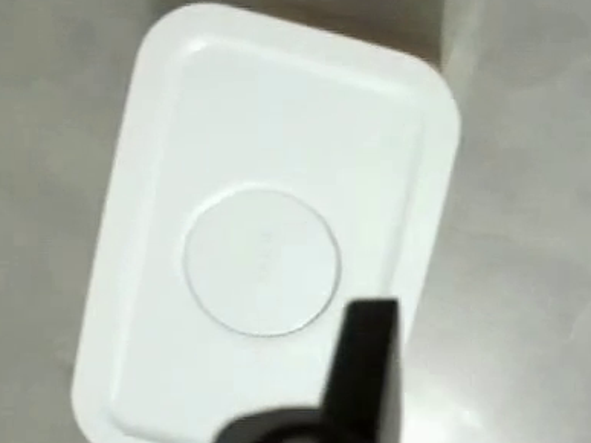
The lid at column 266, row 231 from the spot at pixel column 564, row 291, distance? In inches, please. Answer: That's roughly 8.3 inches.
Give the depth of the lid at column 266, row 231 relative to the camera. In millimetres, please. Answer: Depth: 373 millimetres.
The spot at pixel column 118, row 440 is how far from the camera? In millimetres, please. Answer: It's roughly 398 millimetres from the lens.
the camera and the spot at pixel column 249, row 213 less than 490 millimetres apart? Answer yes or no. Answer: Yes.
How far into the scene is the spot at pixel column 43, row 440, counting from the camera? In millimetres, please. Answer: The camera is 586 millimetres from the spot at pixel column 43, row 440.
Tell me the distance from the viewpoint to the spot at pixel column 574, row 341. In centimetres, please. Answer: 53.4 centimetres, roughly.
